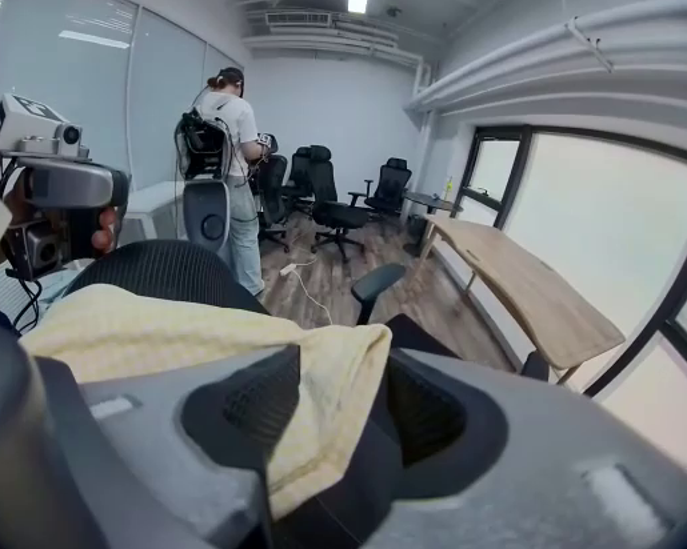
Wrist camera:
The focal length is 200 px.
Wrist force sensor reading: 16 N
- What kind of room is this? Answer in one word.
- Office
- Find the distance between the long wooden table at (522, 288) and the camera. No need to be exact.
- About 0.8 meters
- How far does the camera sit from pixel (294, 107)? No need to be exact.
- About 2.8 meters
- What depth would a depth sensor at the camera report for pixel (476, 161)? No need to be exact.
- About 2.3 meters
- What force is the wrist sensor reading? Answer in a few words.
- 16 N
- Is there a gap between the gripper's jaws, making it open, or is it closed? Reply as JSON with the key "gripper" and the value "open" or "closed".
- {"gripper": "open"}
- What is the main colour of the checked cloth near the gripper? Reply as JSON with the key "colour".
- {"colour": "yellow"}
